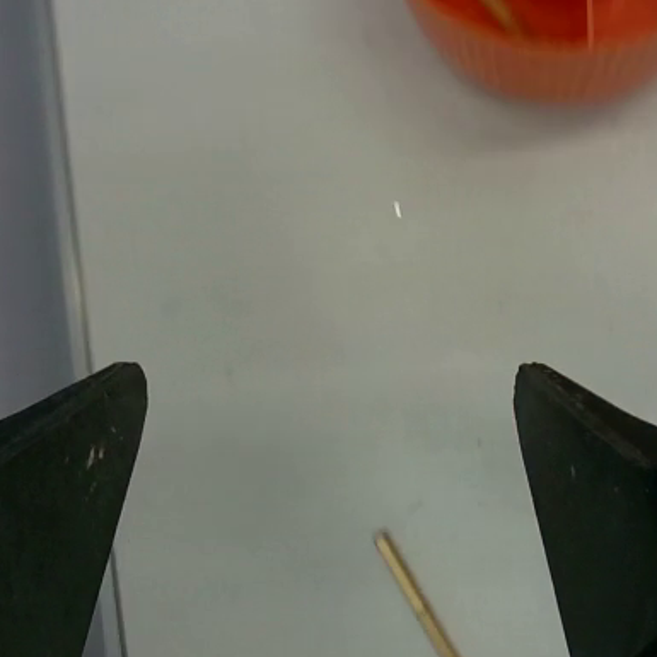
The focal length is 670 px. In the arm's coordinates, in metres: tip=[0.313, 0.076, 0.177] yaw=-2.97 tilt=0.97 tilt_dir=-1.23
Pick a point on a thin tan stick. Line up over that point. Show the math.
Thin tan stick: pixel (441, 642)
Where the gripper would land: (436, 357)
Offset right in the image ≈ -0.001 m
Offset up in the image ≈ -0.138 m
Image right, in the arm's axes = (cos(yaw), sin(yaw)) = (cos(-2.97), sin(-2.97)) = (-0.985, -0.171)
Image up, in the arm's axes = (-sin(yaw), cos(yaw)) = (0.171, -0.985)
Move = offset right · image right + offset up · image up = -0.001 · (-0.985, -0.171) + (-0.138) · (0.171, -0.985) = (-0.023, 0.136) m
Target = tip + move = (0.313, 0.076) + (-0.023, 0.136) = (0.290, 0.212) m
Distance to move = √((-0.023)² + 0.136²) = 0.138 m
Lined up already (within 0.02 m)? 0.138 ≥ 0.02, so no
